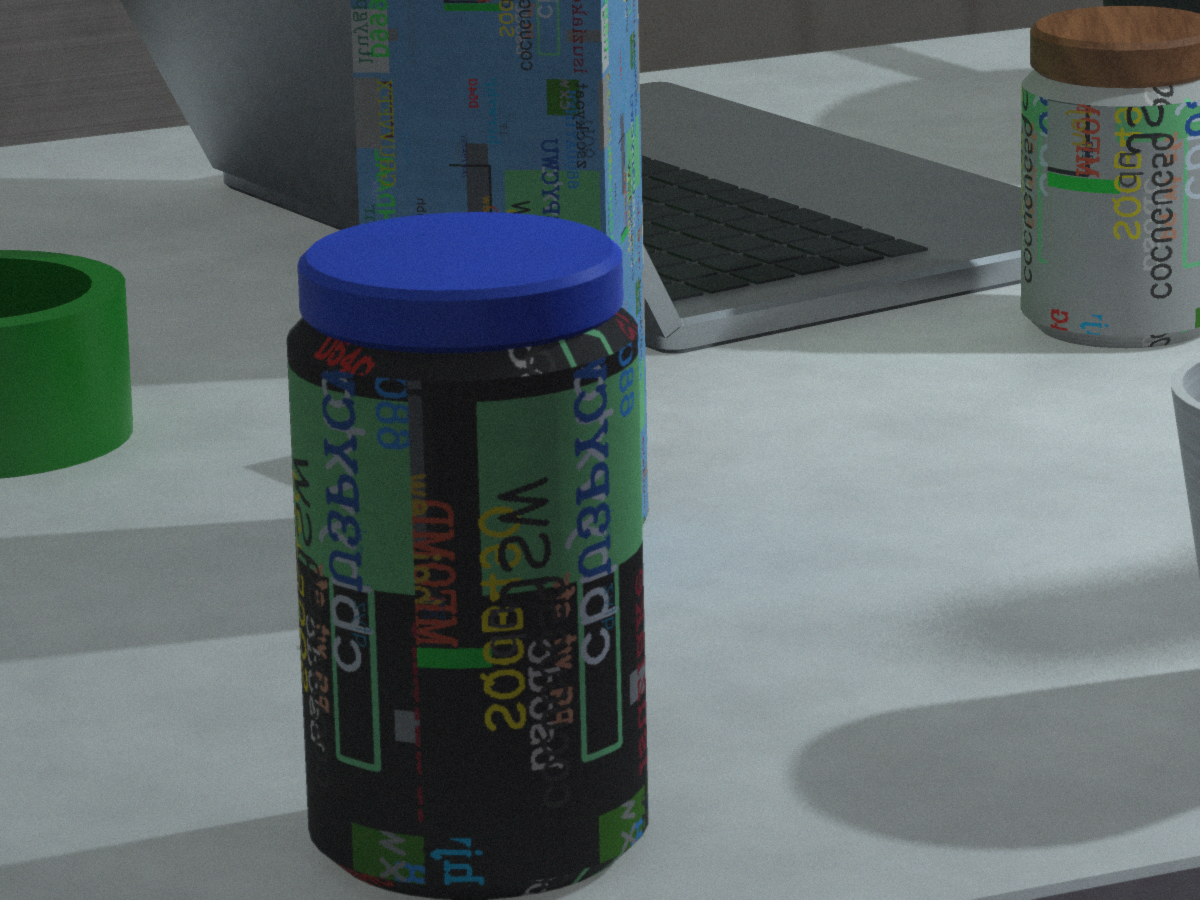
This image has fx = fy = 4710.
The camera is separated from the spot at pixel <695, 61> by 16.9 feet.
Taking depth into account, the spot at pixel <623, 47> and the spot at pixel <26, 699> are 0.8 feet apart.
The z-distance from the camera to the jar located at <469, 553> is 3.6 feet.
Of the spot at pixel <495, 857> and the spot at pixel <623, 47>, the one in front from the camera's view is the spot at pixel <495, 857>.
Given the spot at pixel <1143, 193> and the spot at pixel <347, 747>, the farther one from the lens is the spot at pixel <1143, 193>.
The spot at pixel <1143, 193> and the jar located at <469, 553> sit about 1.7 feet from each other.
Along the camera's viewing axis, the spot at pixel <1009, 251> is 5.4 feet out.
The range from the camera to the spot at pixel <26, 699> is 4.1 feet.
